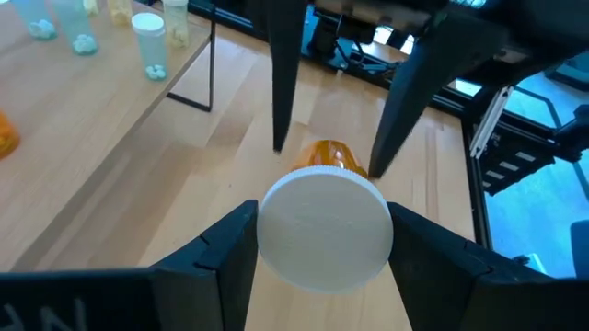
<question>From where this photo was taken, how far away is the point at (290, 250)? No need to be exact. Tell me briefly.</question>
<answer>100 millimeters.</answer>
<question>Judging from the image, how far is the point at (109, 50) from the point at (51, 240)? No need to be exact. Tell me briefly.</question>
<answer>~207 millimeters</answer>
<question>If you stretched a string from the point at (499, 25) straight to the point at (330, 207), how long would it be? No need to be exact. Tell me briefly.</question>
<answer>Around 111 millimeters, point to point.</answer>
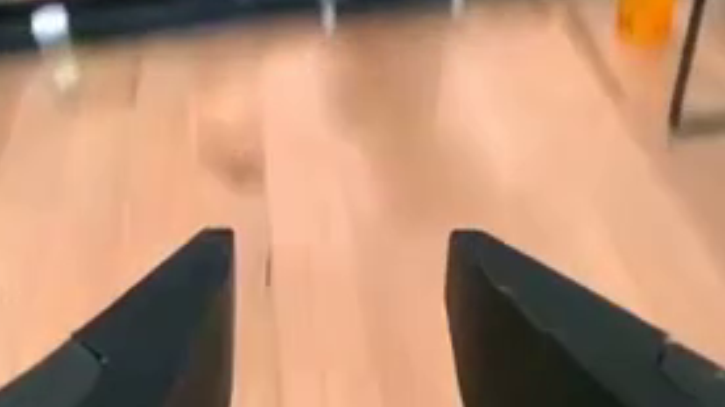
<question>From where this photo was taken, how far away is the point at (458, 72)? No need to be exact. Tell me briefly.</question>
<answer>628 millimeters.</answer>
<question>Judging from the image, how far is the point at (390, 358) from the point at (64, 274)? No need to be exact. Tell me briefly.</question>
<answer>~200 millimeters</answer>
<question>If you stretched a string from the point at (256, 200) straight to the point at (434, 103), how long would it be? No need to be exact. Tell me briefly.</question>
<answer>Around 152 millimeters, point to point.</answer>
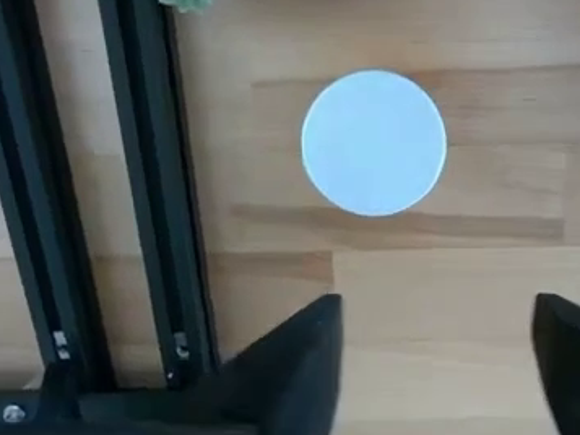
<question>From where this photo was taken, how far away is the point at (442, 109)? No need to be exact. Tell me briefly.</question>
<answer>215 millimeters.</answer>
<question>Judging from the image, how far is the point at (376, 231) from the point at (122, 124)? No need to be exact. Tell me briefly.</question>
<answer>~112 millimeters</answer>
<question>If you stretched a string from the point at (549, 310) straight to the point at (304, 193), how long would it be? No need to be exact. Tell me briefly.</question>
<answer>Around 156 millimeters, point to point.</answer>
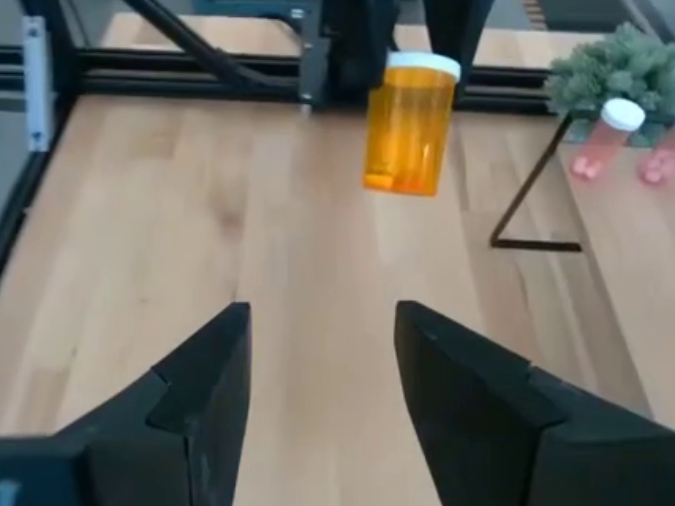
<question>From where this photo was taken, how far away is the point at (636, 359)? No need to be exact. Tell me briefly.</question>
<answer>336 millimeters.</answer>
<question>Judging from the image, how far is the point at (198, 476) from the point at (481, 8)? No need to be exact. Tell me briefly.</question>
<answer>~273 millimeters</answer>
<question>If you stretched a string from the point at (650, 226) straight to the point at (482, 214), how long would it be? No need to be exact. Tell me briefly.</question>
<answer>Around 199 millimeters, point to point.</answer>
